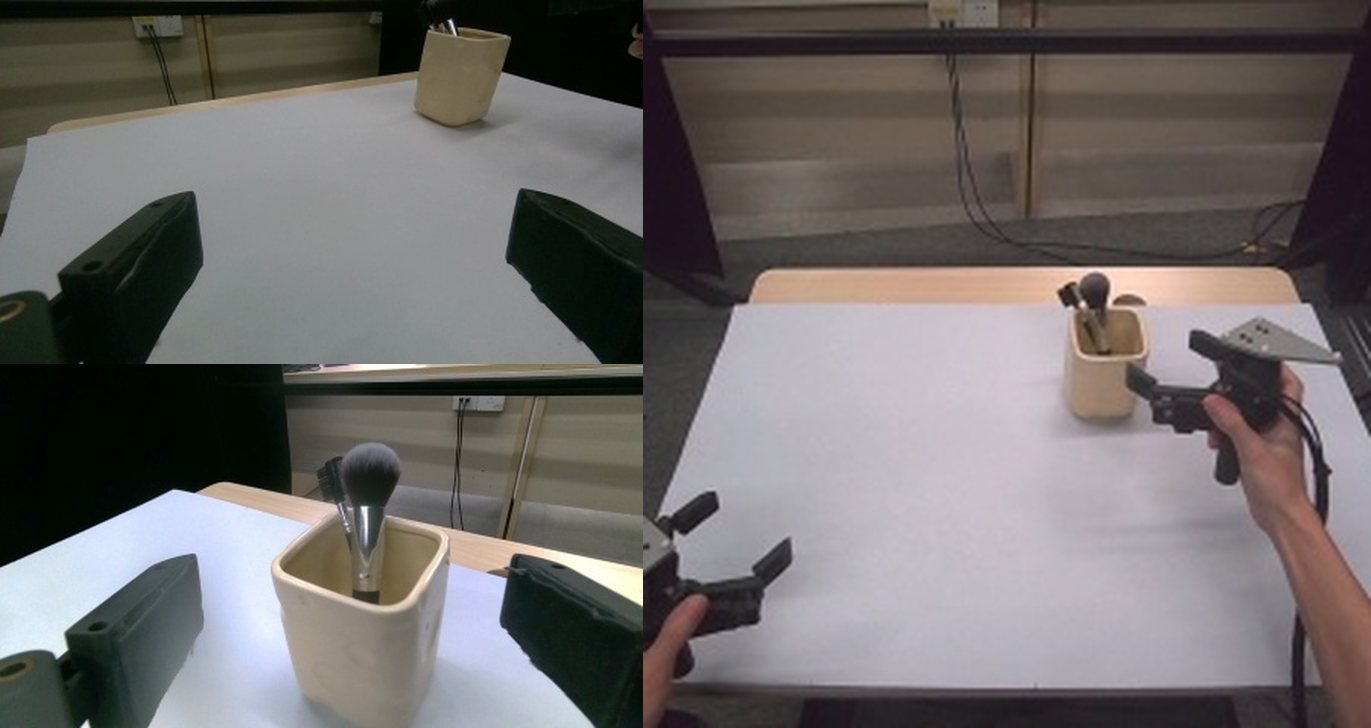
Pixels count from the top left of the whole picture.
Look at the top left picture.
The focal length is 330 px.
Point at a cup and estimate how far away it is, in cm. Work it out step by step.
Location: (458, 77)
Opposite edges: (420, 68), (496, 84)
Size in the image = √((496 − 420)² + (84 − 68)²) = 78 px
Actual size ≈ 9.6 cm
Depth = focal length × actual size / size in the image = 330 × 9.6 / 78 = 40.6 cm
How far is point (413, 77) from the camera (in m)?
0.692
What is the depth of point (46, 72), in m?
1.144
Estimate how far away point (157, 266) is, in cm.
7.3
